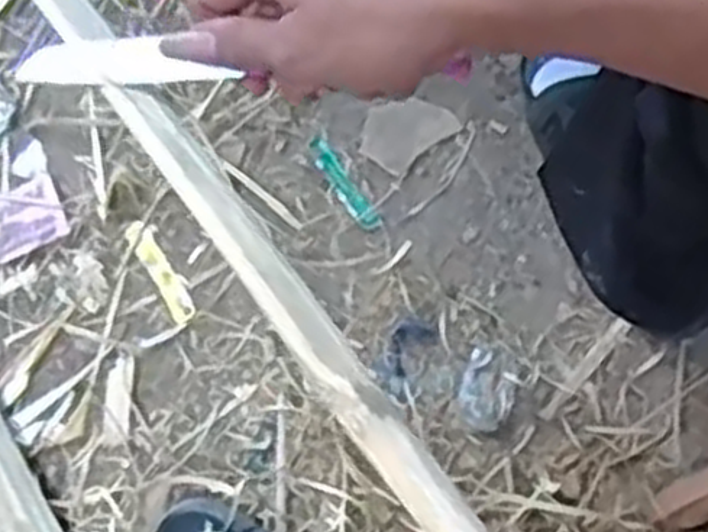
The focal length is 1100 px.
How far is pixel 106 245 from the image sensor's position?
0.911 metres

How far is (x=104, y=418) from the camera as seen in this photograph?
87.7cm

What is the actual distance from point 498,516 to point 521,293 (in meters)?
0.176

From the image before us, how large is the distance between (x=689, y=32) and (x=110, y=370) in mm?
627

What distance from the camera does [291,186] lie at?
90.5 centimetres

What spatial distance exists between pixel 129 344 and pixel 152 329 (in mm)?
21

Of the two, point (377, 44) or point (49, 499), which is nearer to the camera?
point (377, 44)

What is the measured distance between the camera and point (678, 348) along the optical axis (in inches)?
32.77

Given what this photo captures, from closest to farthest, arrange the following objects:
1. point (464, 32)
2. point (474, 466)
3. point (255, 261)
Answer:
point (464, 32)
point (255, 261)
point (474, 466)

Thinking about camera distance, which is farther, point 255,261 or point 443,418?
point 443,418

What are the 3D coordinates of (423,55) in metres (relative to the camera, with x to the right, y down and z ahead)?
(0.025, -0.075, 0.398)

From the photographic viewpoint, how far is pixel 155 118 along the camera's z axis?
45.7cm

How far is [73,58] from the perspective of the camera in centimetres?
46.7

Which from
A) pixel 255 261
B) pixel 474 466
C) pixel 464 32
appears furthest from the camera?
pixel 474 466

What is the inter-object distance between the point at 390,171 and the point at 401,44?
0.511 m

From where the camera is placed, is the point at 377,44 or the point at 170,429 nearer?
the point at 377,44

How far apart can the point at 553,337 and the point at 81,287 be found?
0.381 meters

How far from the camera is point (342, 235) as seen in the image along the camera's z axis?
0.888 meters

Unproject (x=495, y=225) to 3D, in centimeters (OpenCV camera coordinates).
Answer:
(11.5, -3.3, 88.7)

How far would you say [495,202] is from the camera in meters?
0.891

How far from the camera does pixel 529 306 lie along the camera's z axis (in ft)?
2.846

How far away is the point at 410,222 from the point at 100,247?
25.2cm

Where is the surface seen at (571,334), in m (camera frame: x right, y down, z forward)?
(0.171, 0.053, 0.856)
